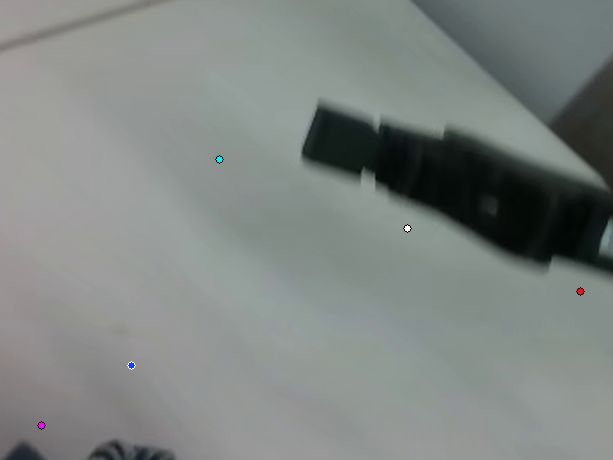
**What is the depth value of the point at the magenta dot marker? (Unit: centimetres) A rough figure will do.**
Maybe 40 cm.

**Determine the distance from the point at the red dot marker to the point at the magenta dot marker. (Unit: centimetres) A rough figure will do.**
I'd say 34 cm.

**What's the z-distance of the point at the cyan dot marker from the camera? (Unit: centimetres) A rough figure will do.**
I'd say 54 cm.

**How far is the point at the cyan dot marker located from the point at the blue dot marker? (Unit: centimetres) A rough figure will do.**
Around 14 cm, point to point.

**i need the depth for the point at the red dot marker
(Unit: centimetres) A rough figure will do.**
Approximately 62 cm.

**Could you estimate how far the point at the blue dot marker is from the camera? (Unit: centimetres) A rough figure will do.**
Around 43 cm.

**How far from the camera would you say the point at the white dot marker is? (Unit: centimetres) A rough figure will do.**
It's roughly 58 cm from the lens.

